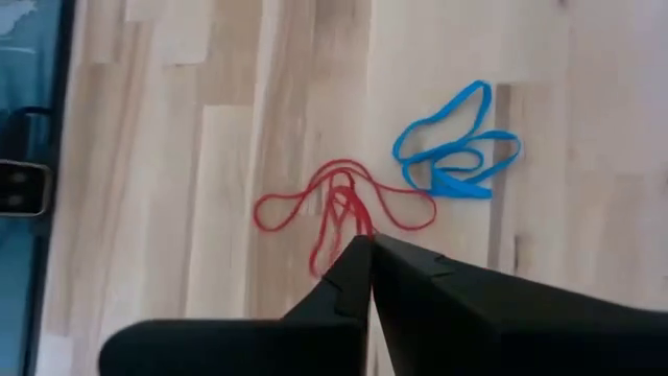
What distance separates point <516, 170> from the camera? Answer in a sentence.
The z-distance from the camera to point <516, 170> is 0.222 metres.
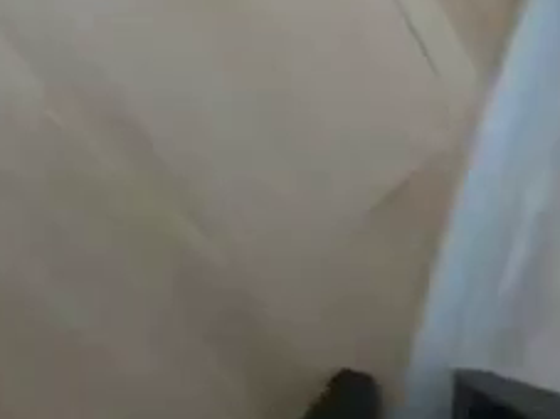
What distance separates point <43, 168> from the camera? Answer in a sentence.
The z-distance from the camera to point <43, 168> is 0.089 metres.
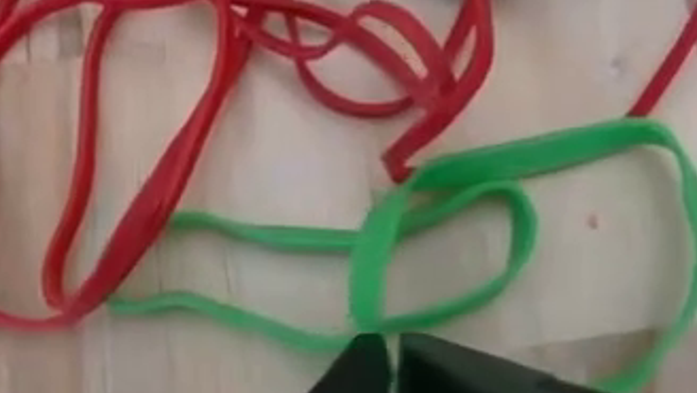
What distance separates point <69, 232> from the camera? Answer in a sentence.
The z-distance from the camera to point <69, 232> is 0.122 metres.
